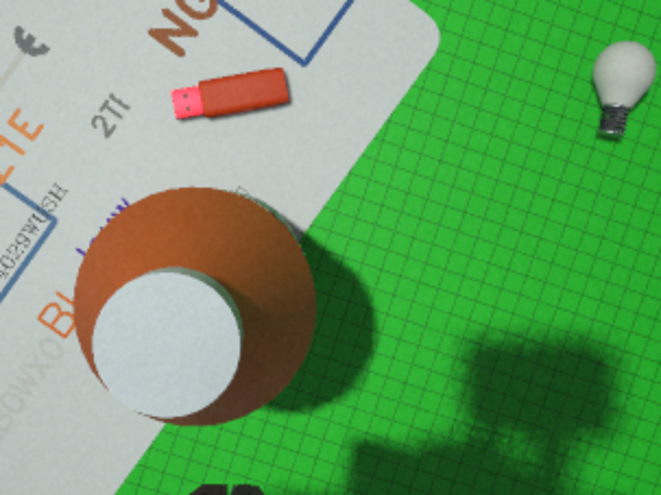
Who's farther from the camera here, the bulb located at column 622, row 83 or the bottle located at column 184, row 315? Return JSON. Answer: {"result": "bulb"}
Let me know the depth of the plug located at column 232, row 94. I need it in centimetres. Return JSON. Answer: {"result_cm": 33.0}
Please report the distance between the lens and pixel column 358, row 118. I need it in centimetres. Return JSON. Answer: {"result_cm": 34.3}
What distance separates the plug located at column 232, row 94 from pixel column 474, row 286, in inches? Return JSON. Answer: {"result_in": 5.3}
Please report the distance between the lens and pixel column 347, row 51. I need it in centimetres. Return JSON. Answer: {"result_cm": 34.1}
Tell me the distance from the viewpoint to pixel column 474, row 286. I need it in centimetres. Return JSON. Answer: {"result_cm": 35.2}
